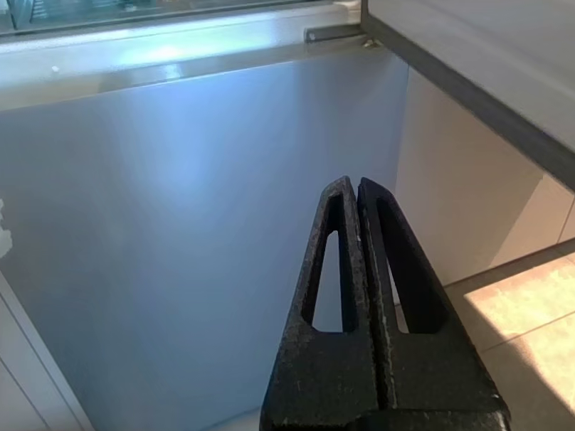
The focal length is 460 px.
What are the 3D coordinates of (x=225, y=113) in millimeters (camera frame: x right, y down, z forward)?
(-82, -137, 623)

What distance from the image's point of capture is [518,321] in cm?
121.7

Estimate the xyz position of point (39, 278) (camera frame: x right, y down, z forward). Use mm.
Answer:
(-343, 87, 663)

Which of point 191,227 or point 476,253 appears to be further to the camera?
point 476,253

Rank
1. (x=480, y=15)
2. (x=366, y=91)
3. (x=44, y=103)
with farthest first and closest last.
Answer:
(x=366, y=91), (x=44, y=103), (x=480, y=15)

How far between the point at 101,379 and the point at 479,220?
0.888 metres

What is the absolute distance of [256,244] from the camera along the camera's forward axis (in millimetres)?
770

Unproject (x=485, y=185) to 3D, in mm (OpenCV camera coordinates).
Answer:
(461, -71, 1048)

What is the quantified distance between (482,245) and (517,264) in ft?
0.885

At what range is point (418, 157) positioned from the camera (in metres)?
0.917

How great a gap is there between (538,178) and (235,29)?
85.0 centimetres

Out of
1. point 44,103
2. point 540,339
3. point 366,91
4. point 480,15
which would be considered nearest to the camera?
point 480,15

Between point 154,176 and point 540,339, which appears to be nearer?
point 154,176

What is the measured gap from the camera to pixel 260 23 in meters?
0.639

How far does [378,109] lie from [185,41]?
11.69 inches

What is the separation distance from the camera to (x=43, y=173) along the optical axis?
1.916ft

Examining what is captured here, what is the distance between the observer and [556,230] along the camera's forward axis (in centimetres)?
127.8

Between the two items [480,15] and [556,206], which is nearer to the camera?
[480,15]

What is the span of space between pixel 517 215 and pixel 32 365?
1126 millimetres

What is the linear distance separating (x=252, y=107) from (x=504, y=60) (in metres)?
0.347

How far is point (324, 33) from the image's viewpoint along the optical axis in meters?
0.671

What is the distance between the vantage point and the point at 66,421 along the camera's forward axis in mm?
974

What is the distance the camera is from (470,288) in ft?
4.306
